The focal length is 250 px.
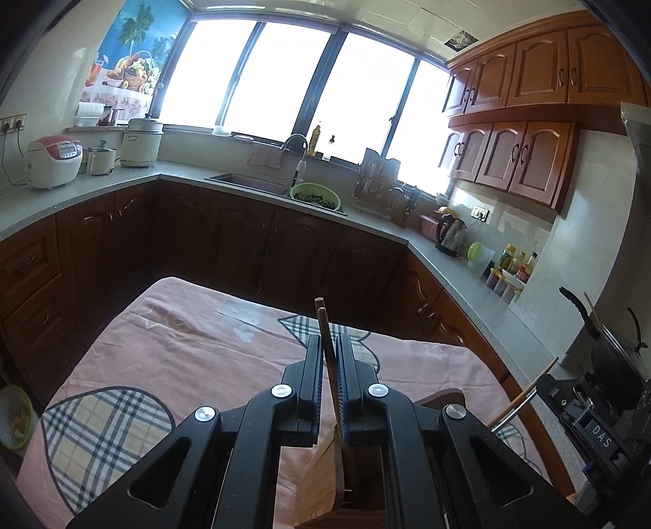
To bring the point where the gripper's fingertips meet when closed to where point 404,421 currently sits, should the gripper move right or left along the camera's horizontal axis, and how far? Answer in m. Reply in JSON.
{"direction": "right", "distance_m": 0.024}

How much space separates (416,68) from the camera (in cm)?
130.8

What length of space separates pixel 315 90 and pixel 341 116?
0.885 ft

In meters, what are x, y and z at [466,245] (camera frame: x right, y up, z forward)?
(0.965, 0.231, 1.554)

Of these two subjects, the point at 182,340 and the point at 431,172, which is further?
the point at 431,172

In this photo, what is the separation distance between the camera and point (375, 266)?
1.375m

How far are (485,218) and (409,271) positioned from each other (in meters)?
0.785

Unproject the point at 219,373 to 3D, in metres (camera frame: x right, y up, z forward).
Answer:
(-0.146, -0.130, 0.315)

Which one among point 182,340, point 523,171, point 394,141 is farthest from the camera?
point 394,141

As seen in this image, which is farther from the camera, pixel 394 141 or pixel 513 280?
pixel 394 141

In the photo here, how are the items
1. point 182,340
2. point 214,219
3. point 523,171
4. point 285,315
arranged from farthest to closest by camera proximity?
point 214,219 → point 523,171 → point 285,315 → point 182,340

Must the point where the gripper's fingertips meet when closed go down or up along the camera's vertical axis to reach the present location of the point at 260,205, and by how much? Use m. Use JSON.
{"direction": "up", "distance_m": 0.409}

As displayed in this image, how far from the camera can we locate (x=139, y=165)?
1.106 meters

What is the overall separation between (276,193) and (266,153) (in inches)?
13.67

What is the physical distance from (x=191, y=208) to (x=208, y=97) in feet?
3.365

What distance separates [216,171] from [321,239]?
94.9 cm

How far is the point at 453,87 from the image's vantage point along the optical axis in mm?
1347

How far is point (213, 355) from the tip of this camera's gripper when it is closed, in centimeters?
27.7

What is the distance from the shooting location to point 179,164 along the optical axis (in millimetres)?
1477

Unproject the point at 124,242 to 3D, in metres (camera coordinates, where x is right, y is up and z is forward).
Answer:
(-1.023, 0.189, 0.986)

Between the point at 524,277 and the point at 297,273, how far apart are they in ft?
3.993

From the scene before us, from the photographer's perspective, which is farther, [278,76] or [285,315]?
[278,76]

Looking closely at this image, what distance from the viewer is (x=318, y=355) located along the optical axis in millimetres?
107

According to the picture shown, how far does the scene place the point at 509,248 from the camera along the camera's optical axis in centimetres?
118.8

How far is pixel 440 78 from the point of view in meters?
1.365

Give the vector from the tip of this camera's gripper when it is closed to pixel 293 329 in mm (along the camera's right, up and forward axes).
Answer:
(-58, -56, 326)

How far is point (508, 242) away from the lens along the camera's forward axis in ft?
4.139
